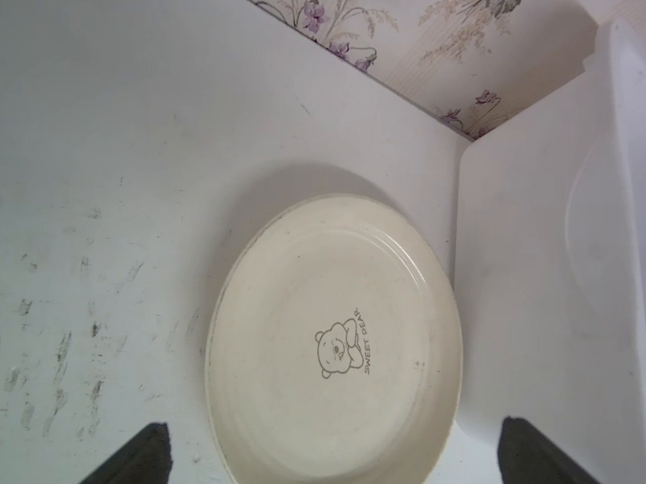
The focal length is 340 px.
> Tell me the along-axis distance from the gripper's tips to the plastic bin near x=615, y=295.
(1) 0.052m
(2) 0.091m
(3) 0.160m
(2) 0.091m
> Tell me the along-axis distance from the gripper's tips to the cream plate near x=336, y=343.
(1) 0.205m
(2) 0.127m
(2) 0.127m
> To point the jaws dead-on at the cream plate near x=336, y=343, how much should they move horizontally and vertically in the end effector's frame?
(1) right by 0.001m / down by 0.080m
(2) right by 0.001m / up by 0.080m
(1) right by 0.001m / down by 0.080m
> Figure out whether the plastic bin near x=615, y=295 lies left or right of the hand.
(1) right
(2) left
(1) right
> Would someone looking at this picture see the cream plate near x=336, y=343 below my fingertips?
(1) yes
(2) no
(2) no
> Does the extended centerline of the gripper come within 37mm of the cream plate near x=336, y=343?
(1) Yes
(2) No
(2) No
